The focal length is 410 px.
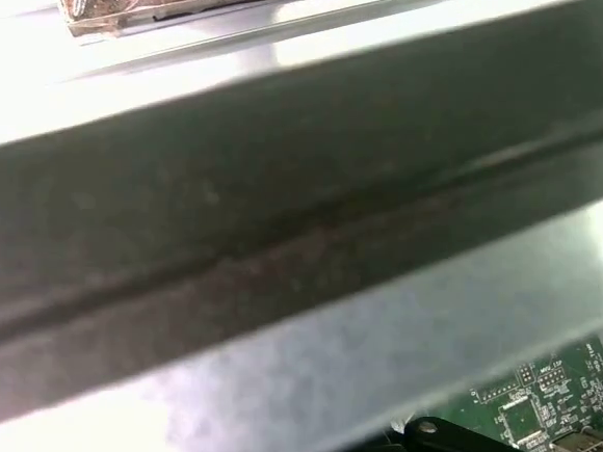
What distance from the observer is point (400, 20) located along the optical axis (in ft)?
0.748

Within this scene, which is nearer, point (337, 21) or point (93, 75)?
point (93, 75)

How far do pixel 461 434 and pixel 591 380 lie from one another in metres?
0.123

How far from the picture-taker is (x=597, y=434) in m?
0.176

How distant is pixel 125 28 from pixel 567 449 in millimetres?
280

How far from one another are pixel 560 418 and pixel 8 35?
1.030 feet

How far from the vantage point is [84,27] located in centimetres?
19.7

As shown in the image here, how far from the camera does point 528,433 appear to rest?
17.6cm

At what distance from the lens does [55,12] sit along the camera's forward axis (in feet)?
0.666

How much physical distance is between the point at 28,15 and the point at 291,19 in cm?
13.1

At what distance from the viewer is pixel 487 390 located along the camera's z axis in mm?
176

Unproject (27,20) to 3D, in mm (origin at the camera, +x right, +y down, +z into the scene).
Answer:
(-136, -102, 201)

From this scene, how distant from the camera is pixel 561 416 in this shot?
0.179 m

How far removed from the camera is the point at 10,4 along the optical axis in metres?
0.201

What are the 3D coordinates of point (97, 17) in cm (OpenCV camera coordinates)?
(-9.9, -10.1, 19.8)

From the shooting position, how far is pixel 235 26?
0.216 metres

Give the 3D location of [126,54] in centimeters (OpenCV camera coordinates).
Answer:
(-8.8, -8.6, 20.5)

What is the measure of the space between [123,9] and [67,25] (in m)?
0.028

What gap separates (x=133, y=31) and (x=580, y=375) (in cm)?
26.9
